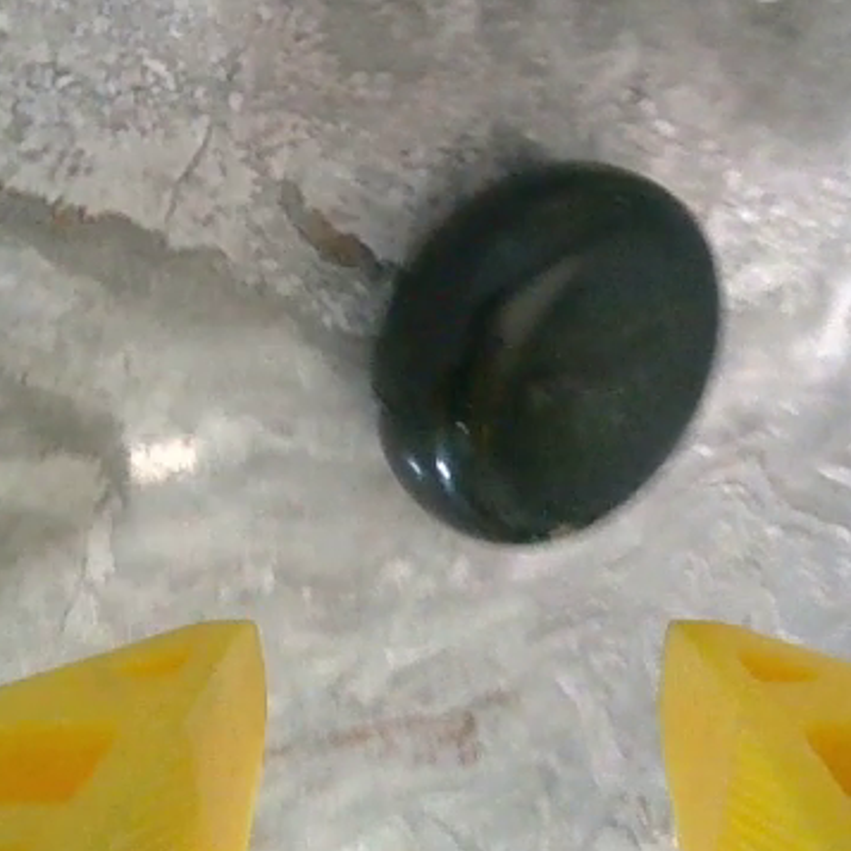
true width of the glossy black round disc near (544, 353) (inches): 2
